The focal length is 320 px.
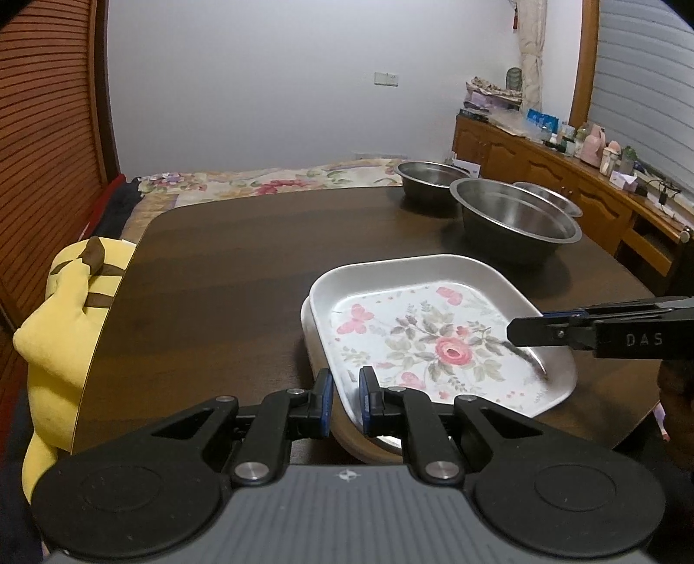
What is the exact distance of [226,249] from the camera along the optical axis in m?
0.341

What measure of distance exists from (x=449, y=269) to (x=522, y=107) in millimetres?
2275

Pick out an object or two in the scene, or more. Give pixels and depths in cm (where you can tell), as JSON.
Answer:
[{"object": "matching plate", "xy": [306, 321]}, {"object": "yellow plush cushion", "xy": [65, 303]}, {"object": "dark wooden table", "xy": [243, 260], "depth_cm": 32.5}, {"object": "floral cover", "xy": [260, 180], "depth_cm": 126.5}]

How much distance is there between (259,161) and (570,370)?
7.311 feet

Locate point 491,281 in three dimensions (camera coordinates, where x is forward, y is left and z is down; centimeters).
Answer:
(24.2, -11.3, -1.6)

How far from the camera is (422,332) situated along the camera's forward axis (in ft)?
0.703

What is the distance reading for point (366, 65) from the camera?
5.698 feet

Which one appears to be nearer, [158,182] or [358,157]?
[158,182]

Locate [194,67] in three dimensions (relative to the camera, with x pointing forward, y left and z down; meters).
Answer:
(1.452, 0.980, -1.475)

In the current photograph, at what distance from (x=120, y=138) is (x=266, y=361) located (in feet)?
7.633

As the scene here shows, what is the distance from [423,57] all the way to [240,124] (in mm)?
1361

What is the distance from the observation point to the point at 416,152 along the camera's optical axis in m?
2.234

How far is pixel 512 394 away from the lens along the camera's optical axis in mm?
183

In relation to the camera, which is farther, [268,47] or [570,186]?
[268,47]

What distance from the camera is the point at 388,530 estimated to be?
4.5cm

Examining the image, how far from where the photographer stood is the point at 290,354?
0.766ft

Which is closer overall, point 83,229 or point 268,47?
point 83,229

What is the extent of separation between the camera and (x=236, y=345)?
0.236m
